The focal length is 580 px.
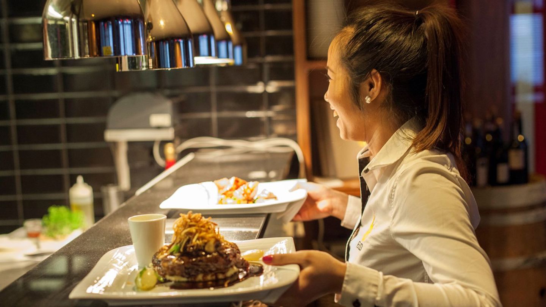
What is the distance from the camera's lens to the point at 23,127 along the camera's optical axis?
3.72 meters

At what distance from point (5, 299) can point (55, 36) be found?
1.69 ft

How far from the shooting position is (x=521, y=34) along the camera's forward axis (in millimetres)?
4934

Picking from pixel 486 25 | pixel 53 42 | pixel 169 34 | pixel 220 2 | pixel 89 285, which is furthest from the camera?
pixel 486 25

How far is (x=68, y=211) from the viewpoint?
9.01 ft

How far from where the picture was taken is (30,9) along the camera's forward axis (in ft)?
11.9

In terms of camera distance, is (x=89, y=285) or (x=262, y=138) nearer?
(x=89, y=285)

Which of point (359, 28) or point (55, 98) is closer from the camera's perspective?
point (359, 28)

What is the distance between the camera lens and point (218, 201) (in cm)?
179

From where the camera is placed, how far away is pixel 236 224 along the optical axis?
1.61 metres

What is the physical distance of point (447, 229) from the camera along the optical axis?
3.44ft

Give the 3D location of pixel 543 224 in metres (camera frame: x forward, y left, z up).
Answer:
(2.74, -1.28, -0.33)

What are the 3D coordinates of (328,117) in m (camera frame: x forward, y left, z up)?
(3.54, -0.34, 0.22)

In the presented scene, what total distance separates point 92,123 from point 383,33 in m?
2.76

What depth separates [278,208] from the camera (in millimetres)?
1703

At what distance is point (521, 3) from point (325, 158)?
2.60 metres

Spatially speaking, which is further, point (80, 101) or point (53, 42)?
point (80, 101)

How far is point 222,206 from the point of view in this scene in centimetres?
165

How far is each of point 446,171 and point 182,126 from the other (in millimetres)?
2611

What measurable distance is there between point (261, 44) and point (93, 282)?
272 centimetres

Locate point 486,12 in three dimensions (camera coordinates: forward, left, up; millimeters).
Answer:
(3449, -1271, 840)

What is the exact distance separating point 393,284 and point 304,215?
2.75ft

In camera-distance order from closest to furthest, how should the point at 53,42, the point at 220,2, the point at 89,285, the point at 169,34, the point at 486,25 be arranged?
the point at 89,285
the point at 53,42
the point at 169,34
the point at 220,2
the point at 486,25
